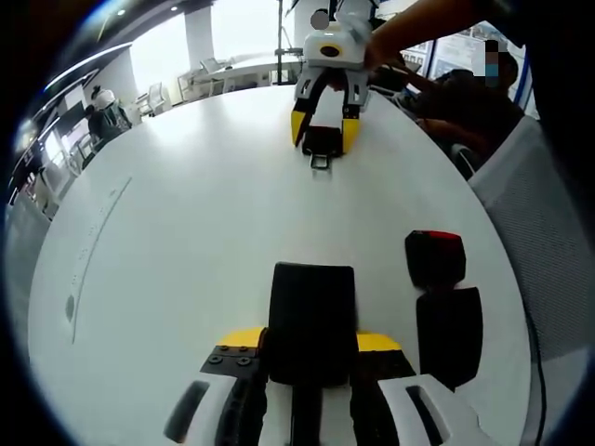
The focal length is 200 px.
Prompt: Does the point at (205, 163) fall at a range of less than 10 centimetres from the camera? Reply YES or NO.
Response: NO

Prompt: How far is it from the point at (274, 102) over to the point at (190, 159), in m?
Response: Somewhere around 0.250 metres.

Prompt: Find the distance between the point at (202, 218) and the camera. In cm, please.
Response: Maybe 17.3 centimetres.

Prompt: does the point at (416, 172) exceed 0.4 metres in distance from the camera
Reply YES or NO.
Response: NO

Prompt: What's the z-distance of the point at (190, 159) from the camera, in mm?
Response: Approximately 235 millimetres.

